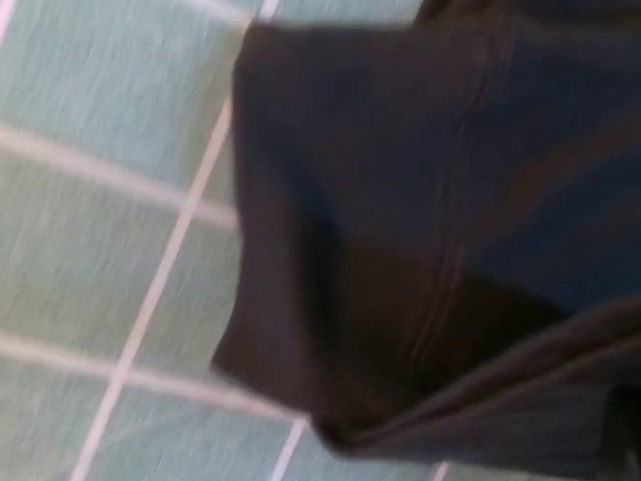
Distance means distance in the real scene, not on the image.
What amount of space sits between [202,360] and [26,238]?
0.160 feet

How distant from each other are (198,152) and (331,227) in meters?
0.04

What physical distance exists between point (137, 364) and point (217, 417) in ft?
0.08

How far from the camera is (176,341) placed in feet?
0.65

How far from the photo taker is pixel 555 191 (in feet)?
0.70

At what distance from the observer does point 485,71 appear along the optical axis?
0.20 metres

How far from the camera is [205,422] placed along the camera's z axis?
0.679ft

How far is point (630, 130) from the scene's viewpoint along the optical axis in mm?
217

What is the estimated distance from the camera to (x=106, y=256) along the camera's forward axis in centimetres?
18.7

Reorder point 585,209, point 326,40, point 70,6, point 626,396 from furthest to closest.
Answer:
point 585,209 → point 326,40 → point 70,6 → point 626,396

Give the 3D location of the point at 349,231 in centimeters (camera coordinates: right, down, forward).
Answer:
(0.7, -0.2, 20.4)

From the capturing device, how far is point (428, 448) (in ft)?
0.71

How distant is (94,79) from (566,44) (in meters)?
0.11

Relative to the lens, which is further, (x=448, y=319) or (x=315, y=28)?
(x=448, y=319)

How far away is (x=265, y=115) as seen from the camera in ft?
0.63

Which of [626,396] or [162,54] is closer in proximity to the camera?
[626,396]

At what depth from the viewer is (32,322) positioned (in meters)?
0.18

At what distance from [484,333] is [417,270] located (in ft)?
0.08

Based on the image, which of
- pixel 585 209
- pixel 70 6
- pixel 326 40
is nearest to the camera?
pixel 70 6

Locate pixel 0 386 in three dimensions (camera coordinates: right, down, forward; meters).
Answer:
(-0.068, 0.031, 0.186)

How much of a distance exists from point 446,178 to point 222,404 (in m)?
0.08

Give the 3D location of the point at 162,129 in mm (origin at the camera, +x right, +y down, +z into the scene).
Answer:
(-34, -24, 184)

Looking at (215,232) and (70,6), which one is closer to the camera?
(70,6)
